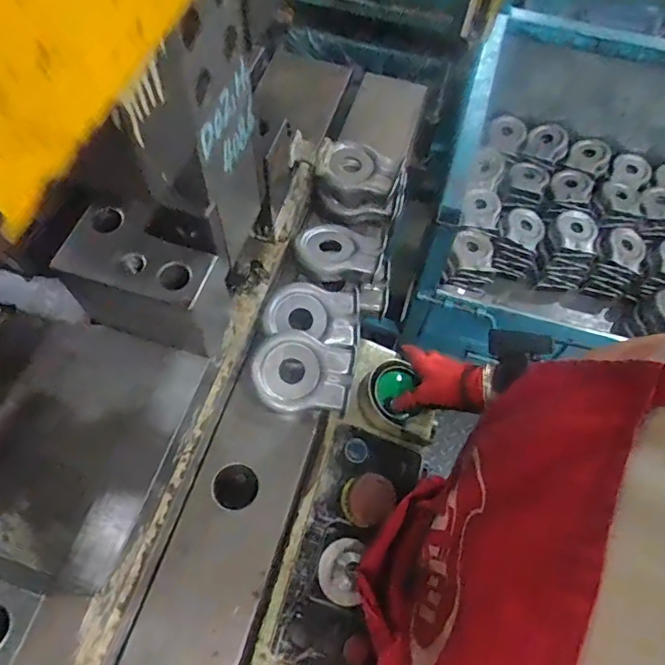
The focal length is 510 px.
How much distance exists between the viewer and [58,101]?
0.151 meters

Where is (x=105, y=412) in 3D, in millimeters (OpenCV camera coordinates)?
(-211, 75, 472)

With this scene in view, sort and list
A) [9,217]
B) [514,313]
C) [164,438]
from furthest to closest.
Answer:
[514,313] > [164,438] > [9,217]

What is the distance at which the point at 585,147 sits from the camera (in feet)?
3.751

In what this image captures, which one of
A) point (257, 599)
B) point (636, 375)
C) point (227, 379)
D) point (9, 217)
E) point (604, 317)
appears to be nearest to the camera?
point (9, 217)

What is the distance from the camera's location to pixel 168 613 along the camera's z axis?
51.9cm

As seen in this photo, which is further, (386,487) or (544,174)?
(544,174)

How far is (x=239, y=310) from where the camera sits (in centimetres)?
63.5

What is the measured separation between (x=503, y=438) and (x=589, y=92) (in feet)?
3.167

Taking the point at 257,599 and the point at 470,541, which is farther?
the point at 257,599

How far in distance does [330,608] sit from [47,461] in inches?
12.62

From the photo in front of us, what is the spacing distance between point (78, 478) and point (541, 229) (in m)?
1.002

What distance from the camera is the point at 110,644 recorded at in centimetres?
47.8

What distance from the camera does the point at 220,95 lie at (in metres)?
0.363

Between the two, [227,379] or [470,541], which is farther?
[227,379]

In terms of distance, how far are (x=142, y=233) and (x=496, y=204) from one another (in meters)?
0.895

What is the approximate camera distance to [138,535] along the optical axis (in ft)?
1.476

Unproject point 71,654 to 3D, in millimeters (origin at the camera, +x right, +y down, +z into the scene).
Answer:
(-198, 245, 387)

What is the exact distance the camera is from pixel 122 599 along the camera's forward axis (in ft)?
1.596

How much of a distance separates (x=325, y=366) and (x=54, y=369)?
0.283m

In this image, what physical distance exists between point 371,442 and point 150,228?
354mm

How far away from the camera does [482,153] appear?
115.0cm

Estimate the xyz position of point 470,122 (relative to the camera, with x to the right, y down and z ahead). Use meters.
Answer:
(0.283, -0.433, 1.047)
